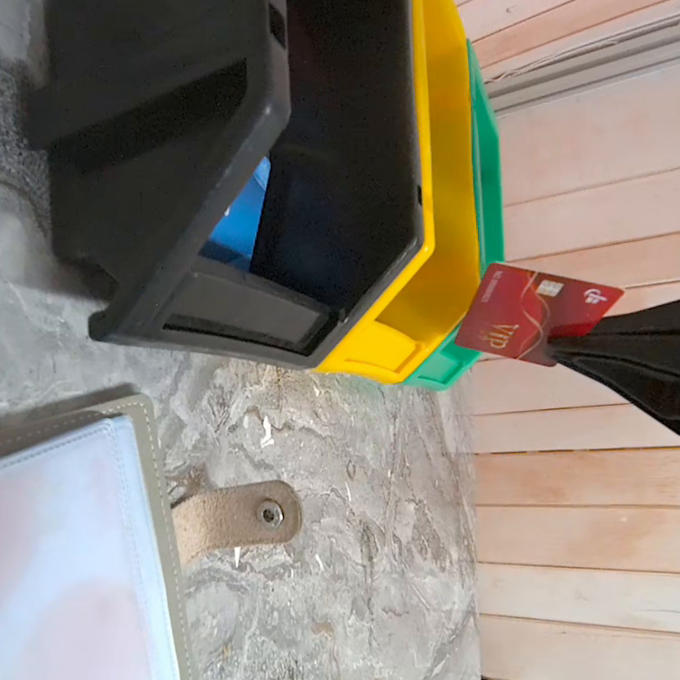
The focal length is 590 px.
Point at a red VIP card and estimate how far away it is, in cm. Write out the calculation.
Location: (539, 313)
Edge pixels: (529, 361), (548, 274)
Apparent span = √((548 - 529)² + (361 - 274)²) = 89 px
True span ≈ 4.3 cm
Depth = focal length · true span / apparent span = 590 · 4.3 / 89 = 28.5 cm
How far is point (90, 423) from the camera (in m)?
0.17
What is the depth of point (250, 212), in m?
0.23
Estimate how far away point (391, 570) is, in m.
0.42
